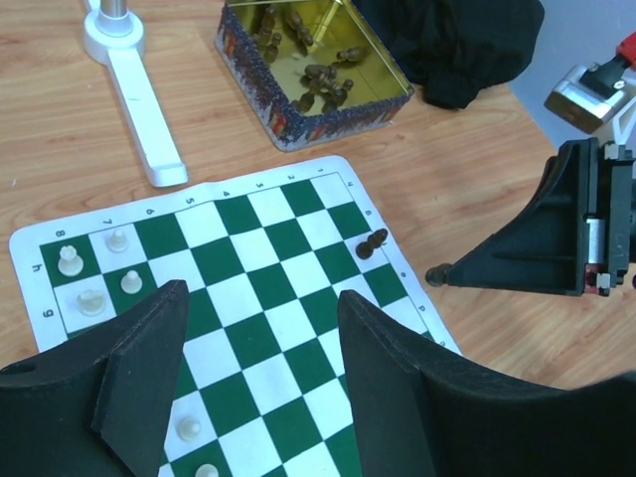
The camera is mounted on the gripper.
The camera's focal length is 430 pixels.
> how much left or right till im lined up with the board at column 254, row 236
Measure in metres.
left 0.011
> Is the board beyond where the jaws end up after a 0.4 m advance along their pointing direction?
no
